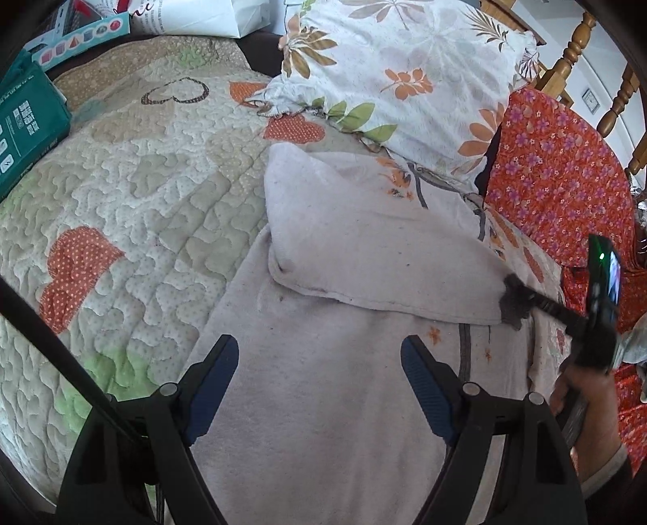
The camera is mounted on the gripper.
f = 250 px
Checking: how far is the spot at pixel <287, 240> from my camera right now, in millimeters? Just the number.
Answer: 190
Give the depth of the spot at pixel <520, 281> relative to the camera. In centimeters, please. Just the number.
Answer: 25.8
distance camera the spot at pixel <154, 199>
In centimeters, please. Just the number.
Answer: 17.2
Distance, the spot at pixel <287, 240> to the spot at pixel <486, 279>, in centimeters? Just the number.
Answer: 24.7
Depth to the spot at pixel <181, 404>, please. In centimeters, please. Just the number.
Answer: 6.1
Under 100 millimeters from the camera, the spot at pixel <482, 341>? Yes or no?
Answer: no
